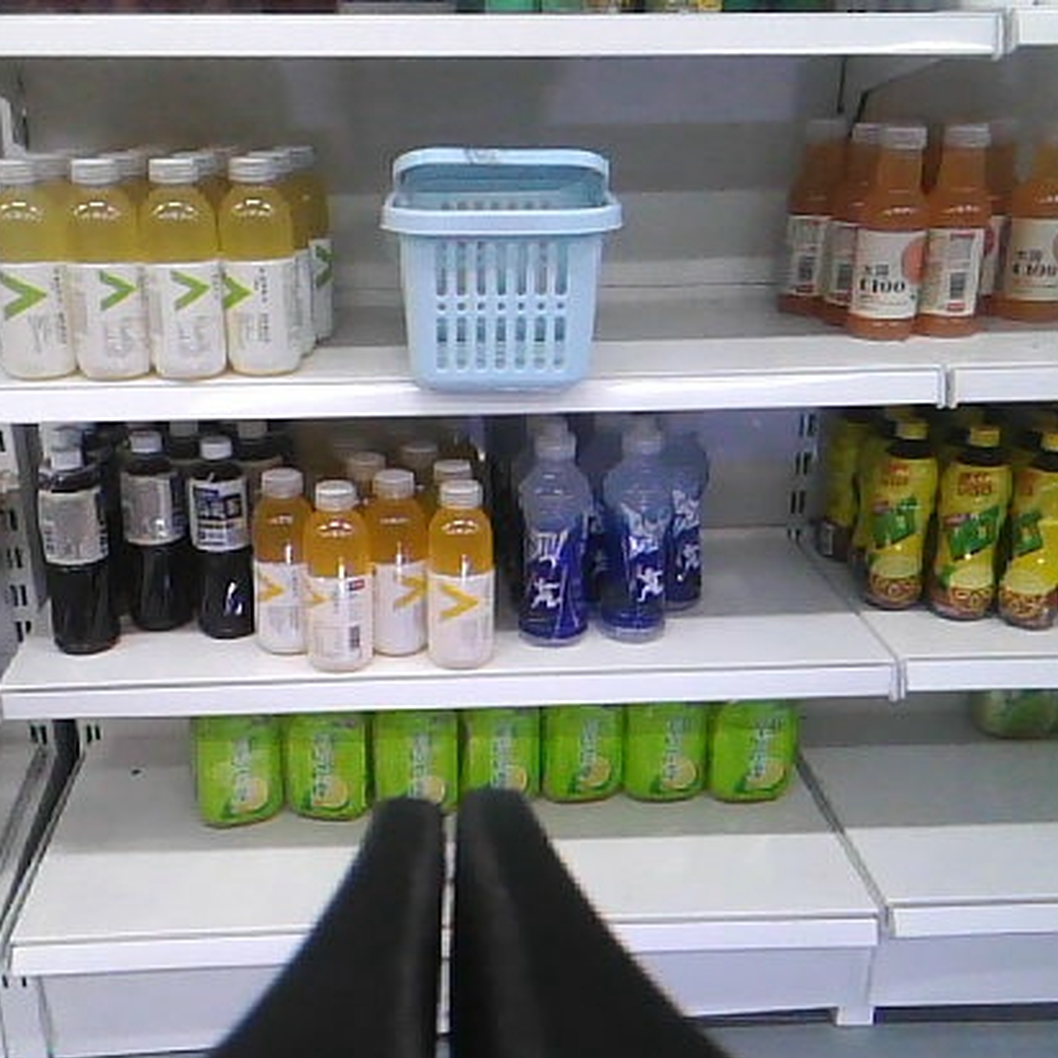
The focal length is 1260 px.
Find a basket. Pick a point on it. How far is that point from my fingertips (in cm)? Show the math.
Where the fingertips would meet: at (450, 882), depth ≈ 12.0 cm
Basket: at (502, 270), depth ≈ 104.1 cm
Ahead = object depth - fingertip depth = 104.1 - 12.0 = 92.1 cm
Right of the fingertips ≈ 4.4 cm
Down from the fingertips ≈ -27.5 cm
Distance = √(ahead² + right² + down²) = √(92.1² + 4.4² + (-27.5)²) = 96.2 cm
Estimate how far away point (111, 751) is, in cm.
158.0
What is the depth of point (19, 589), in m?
1.493
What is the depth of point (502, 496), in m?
1.369
